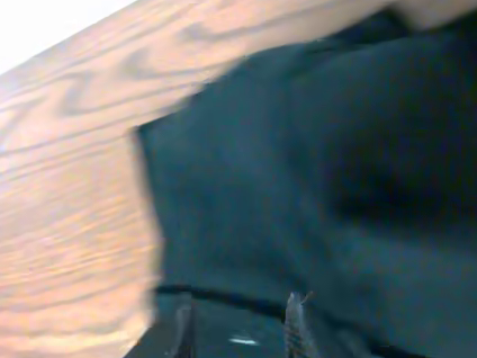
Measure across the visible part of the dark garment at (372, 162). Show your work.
Real span ~ 23.3 cm
Endpoints: (370, 19), (376, 342)
Span in pixels = sqrt((376 - 370)**2 + (342 - 19)**2) = 323 px
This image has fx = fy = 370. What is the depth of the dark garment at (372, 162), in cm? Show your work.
Depth = focal length * real span / span in pixels = 370 * 23.3 / 323 = 26.7 cm
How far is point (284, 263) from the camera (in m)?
0.275
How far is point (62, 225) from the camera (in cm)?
38.1
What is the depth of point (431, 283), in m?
0.232
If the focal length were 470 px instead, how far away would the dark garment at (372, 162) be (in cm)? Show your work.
Depth = focal length * real span / span in pixels = 470 * 23.3 / 323 = 33.9 cm
